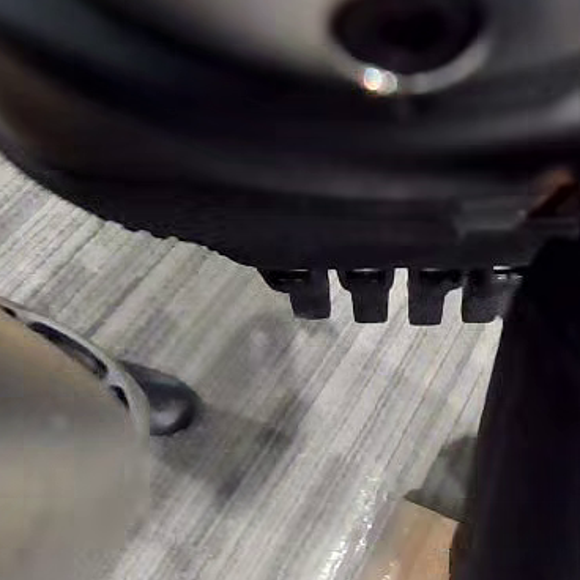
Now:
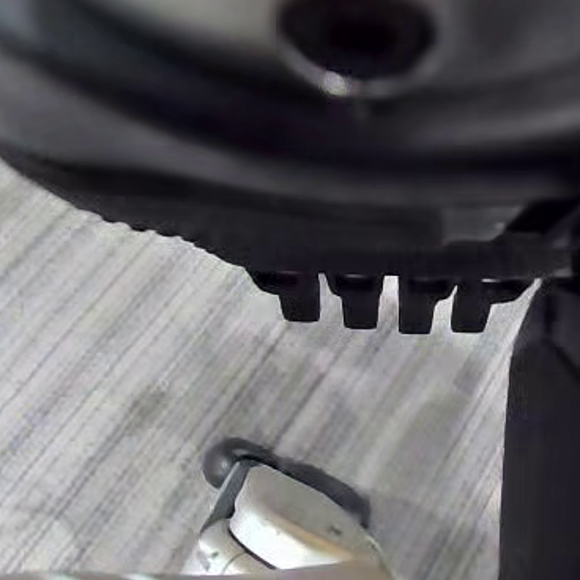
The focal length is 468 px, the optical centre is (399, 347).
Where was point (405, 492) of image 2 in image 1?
[225, 405]
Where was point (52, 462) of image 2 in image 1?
out of view
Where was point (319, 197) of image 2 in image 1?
on the gripper
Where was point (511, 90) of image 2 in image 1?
moved
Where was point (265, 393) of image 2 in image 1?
[62, 291]
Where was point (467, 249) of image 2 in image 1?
on the gripper
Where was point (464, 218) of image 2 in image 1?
on the gripper
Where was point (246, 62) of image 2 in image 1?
on the gripper
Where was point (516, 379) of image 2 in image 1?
on the gripper
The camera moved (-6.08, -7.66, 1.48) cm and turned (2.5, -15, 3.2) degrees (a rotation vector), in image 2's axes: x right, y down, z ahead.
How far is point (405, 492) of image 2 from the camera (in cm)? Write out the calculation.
Same point in image 1: (225, 405)
Lens distortion: small
Corrected for the turn = (225, 405) rotated by (-2.5, 15, -3.2) degrees = (358, 428)
Disparity in y = 428 − 492 = -64 px
Pixels from centre = 428 − 347 = 81 px
Depth = (focal length × move down − pixels from centre × move ahead) ÷ disparity = (468 × (-7.66) − 81 × 1.48) ÷ (-64) = (-3584.88 − 119.88) ÷ (-64) = -3704.76 ÷ (-64) = 57.9 cm
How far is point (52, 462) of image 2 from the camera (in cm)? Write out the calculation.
Same point in image 1: out of view, so can't triangulate
Depth by eye ≈ 54.6 cm
